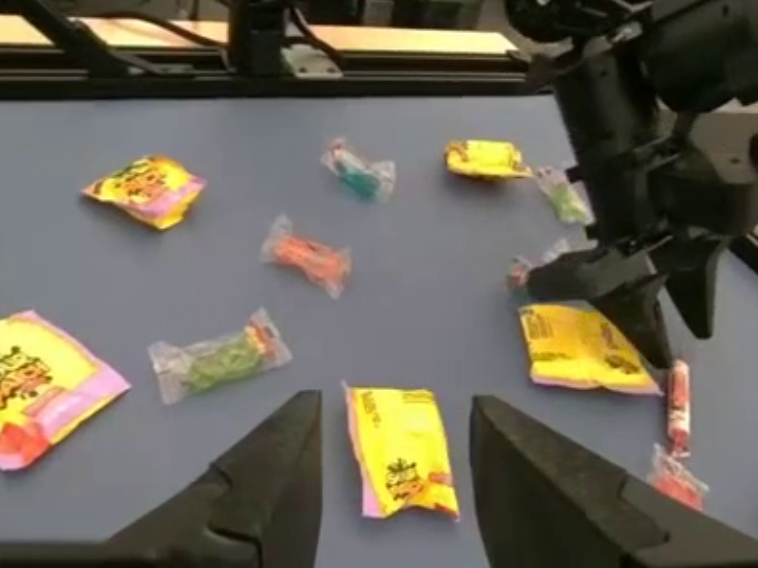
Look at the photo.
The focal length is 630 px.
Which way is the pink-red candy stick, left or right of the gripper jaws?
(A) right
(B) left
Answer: A
